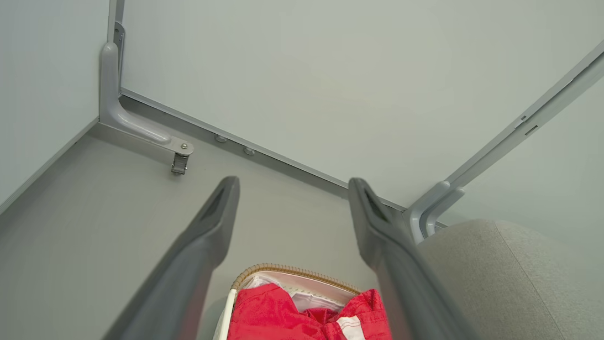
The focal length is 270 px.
The z-distance from the camera to the point at (251, 220) is 67.1cm.
From the viewpoint of this photo, the point at (535, 164) is 80.4cm away.
The point at (82, 55) lies at roughly 41.1cm from the camera.
From the point at (342, 47) to the point at (176, 189) it is 49.7cm.
From the viewpoint of this photo, the point at (176, 189) is 62.5cm away.
